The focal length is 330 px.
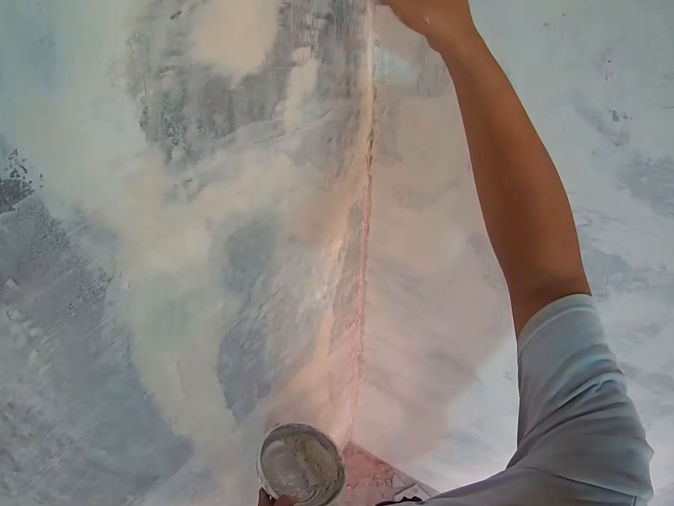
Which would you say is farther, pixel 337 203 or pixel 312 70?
pixel 337 203

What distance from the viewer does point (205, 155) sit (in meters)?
0.27

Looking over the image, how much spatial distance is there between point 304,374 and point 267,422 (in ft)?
0.43

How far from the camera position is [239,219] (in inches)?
13.39

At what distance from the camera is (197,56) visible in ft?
0.70

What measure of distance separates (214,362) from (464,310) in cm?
43.4

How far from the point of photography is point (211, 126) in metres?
0.26

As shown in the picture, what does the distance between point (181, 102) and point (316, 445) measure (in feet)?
2.11

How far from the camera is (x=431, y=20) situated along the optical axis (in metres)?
0.21

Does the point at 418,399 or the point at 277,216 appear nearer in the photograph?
the point at 277,216

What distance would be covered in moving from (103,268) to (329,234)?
0.35 m

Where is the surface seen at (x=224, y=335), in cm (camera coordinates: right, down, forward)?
(-14.4, 10.7, 39.2)

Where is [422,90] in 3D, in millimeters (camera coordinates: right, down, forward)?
(121, -227, 405)

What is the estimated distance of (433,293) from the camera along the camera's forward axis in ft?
1.95

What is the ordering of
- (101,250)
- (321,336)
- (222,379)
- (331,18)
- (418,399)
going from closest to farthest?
1. (101,250)
2. (331,18)
3. (222,379)
4. (321,336)
5. (418,399)

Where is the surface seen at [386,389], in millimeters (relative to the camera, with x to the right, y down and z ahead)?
(146, 393, 873)

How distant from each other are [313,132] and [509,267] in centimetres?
27.6

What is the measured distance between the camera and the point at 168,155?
0.24 meters

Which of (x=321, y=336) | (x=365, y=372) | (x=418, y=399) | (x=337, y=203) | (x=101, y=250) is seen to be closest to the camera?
(x=101, y=250)

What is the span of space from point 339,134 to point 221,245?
0.744 feet

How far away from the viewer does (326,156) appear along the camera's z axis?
1.421ft

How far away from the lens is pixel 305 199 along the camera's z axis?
1.411 feet

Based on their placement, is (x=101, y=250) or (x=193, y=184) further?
(x=193, y=184)
